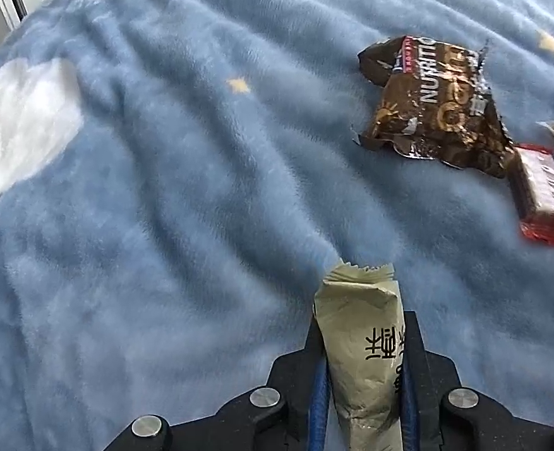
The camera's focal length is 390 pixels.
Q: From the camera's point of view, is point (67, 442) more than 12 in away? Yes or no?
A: no
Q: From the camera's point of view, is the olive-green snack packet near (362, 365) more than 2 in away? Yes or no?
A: yes
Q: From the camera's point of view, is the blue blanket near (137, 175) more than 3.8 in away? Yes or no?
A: yes
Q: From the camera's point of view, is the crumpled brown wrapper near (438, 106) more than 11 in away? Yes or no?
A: no
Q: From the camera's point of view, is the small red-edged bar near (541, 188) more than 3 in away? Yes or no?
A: yes
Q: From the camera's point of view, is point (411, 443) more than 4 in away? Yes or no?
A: no
